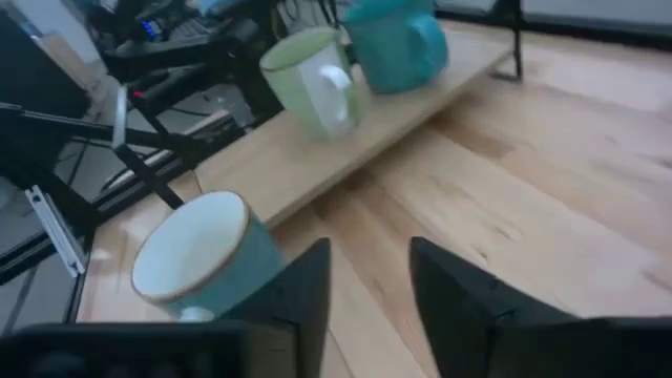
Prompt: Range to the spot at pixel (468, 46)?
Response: Around 43.3 cm.

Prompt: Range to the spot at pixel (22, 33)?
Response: Around 310.4 cm.

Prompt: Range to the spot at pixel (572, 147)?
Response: Around 32.0 cm.

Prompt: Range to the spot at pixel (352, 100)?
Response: Around 33.3 cm.

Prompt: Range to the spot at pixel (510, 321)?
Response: Around 5.6 cm.

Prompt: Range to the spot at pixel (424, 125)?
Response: Around 42.8 cm.

